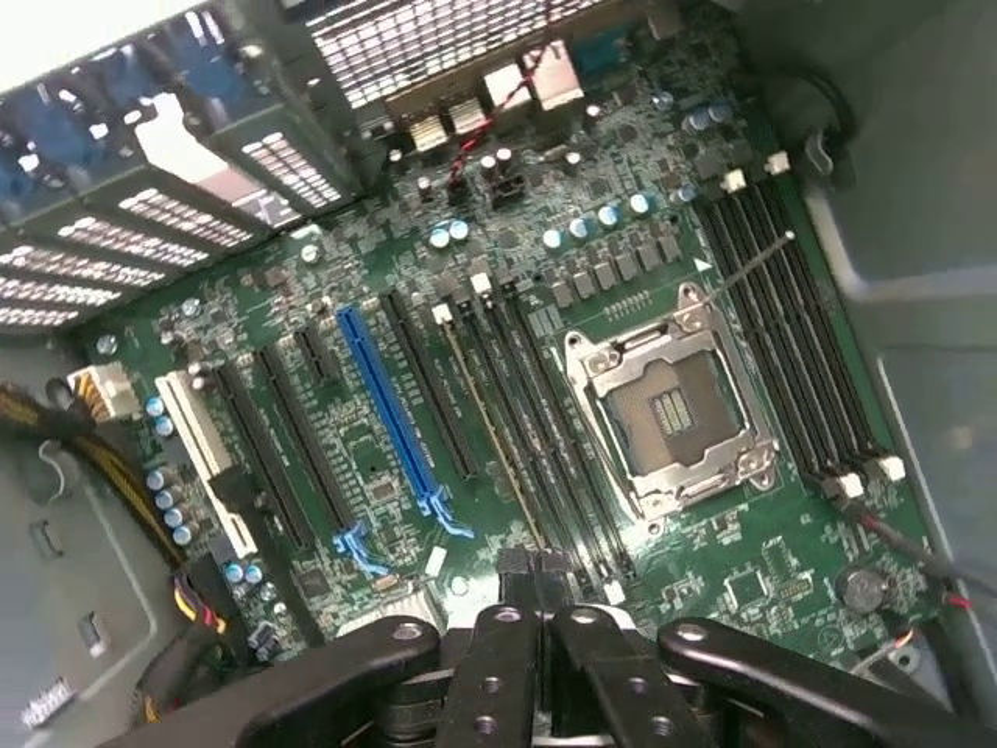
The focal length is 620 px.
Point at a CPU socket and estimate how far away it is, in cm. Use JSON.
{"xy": [670, 404], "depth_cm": 28.0}
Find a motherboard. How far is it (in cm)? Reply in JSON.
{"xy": [535, 346], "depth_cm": 27.4}
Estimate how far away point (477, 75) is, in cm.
24.5
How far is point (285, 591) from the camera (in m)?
0.276
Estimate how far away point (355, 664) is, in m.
0.090
